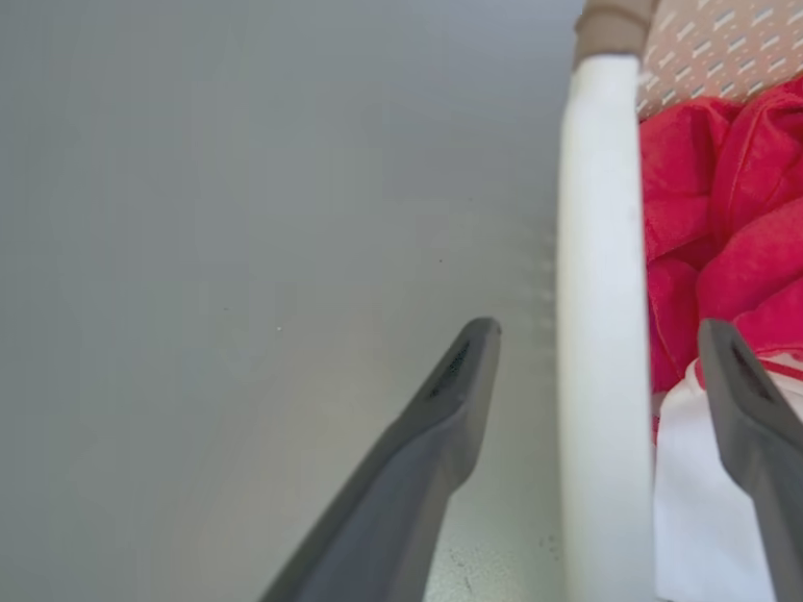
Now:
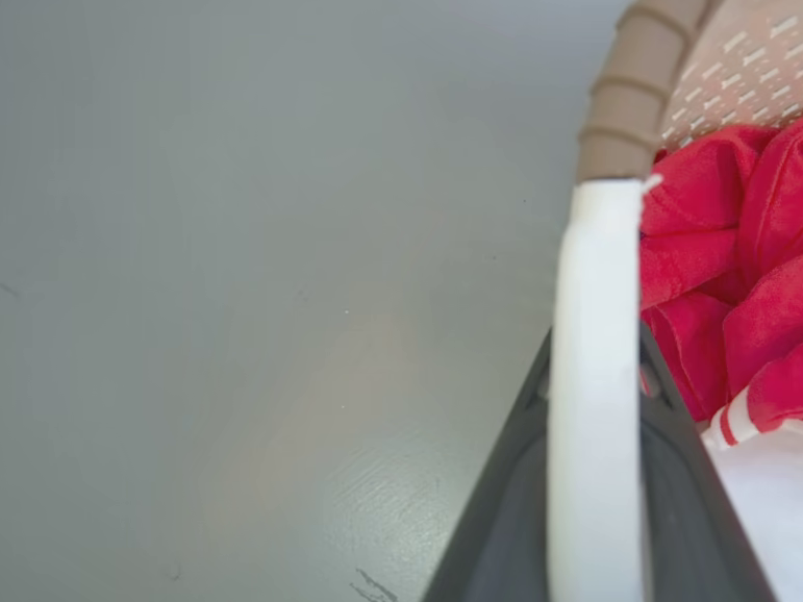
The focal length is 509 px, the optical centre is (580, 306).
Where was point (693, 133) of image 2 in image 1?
[665, 107]
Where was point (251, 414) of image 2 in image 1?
[220, 390]
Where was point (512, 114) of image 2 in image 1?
[492, 96]
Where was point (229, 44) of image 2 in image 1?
[211, 18]
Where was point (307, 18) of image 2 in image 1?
out of view
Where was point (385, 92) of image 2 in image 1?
[367, 71]
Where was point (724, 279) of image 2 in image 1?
[697, 245]
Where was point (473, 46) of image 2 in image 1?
[454, 30]
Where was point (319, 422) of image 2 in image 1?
[291, 400]
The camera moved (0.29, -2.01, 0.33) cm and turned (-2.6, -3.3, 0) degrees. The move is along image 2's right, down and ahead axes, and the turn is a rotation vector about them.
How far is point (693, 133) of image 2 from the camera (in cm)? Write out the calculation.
In image 1: (665, 107)
Lens distortion: small
Without the rotation = (665, 107) rotated by (2.6, 3.3, 0) degrees = (697, 77)
Parallax in y = 77 - 133 = -56 px
Pixels from centre = 77 - 306 = -229 px
Depth = (focal length * move down - pixels from centre * move ahead) / parallax = (509 * (-2.01) - (-229) * 0.33) / (-56) = (-1023.09 - (-75.57)) / (-56) = -947.52 / (-56) = 16.9 cm
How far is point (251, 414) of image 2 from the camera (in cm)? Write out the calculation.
In image 1: (220, 390)
Lens distortion: small
Without the rotation = (220, 390) rotated by (2.6, 3.3, 0) degrees = (264, 364)
Parallax in y = 364 - 414 = -50 px
Pixels from centre = 364 - 306 = 58 px
Depth = (focal length * move down - pixels from centre * move ahead) / parallax = (509 * (-2.01) - 58 * 0.33) / (-50) = (-1023.09 - 19.14) / (-50) = -1042.23 / (-50) = 20.8 cm
